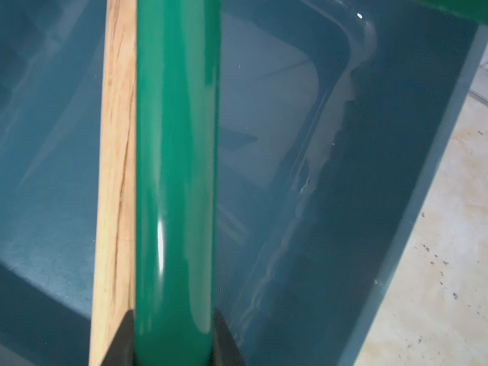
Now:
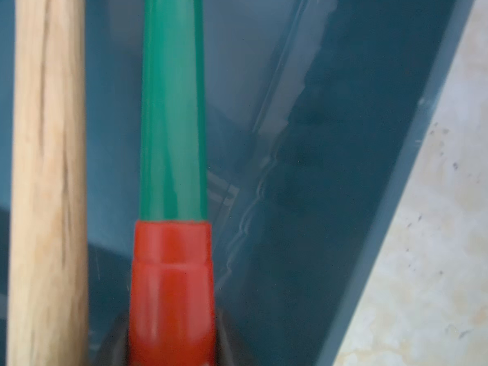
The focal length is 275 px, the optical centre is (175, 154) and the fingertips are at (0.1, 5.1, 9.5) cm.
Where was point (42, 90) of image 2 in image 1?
[116, 254]
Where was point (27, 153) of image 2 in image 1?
[104, 300]
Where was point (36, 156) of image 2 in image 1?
[111, 303]
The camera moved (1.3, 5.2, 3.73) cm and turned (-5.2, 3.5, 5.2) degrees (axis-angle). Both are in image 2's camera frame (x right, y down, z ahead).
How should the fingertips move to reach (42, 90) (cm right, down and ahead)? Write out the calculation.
Match in image 1: (116, 254)
Lens distortion: small, but non-square pixels can throw off triangulation
Depth by eye ≈ 8.4 cm
Right of the camera ≈ -4.1 cm
Down from the camera ≈ -1.8 cm
Offset = (right, down, depth) − fingertips = (-4.1, -1.8, 8.4) − (0.1, 5.1, 9.5) = (-4.2, -6.9, -1.1) cm
Between the fingers? no
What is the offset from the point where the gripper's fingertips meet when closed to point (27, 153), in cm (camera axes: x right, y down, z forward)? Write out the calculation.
Match in image 1: (104, 300)
Lens distortion: small, but non-square pixels can throw off triangulation
Depth by eye ≈ 8.2 cm
Right of the camera = (x − centre x) × depth / focal length = (27 − 175) × 8.2 / 275 = -4.4 cm
Down from the camera = (y − centre y) × depth / focal length = (153 − 154) × 8.2 / 275 = 0.0 cm
Offset = (right, down, depth) − fingertips = (-4.4, 0.0, 8.2) − (0.1, 5.1, 9.5) = (-4.5, -5.1, -1.3) cm
Between the fingers? no
